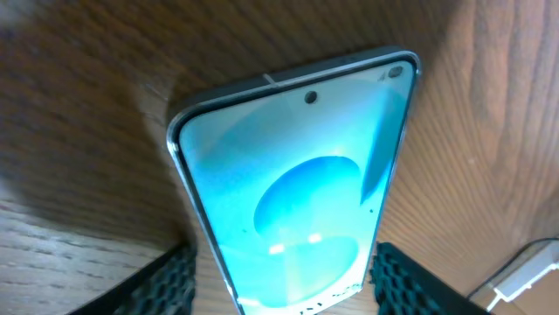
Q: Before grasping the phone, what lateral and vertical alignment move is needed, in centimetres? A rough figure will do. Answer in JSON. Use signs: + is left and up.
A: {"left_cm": 0, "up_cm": 4}
